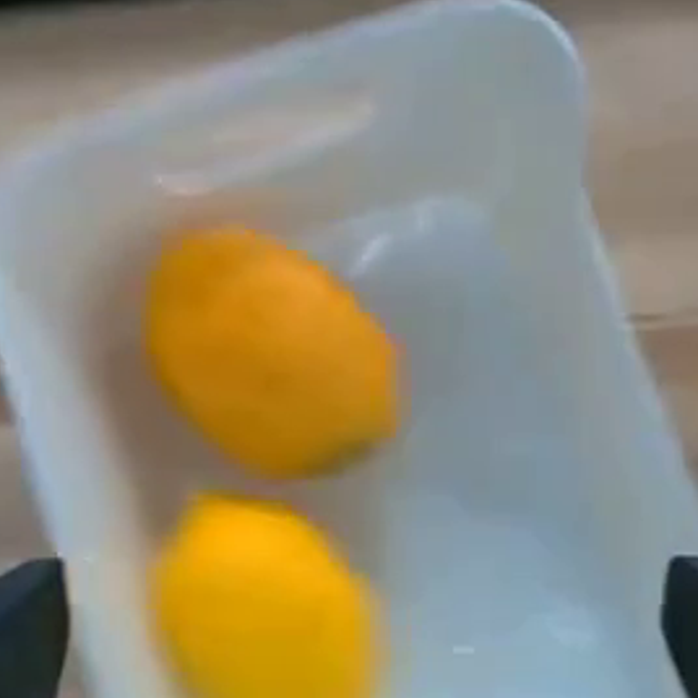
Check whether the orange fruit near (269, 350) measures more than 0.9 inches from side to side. Yep.
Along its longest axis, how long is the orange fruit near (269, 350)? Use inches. 3.0 inches.
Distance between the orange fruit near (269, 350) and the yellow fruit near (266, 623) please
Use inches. 2.6 inches.
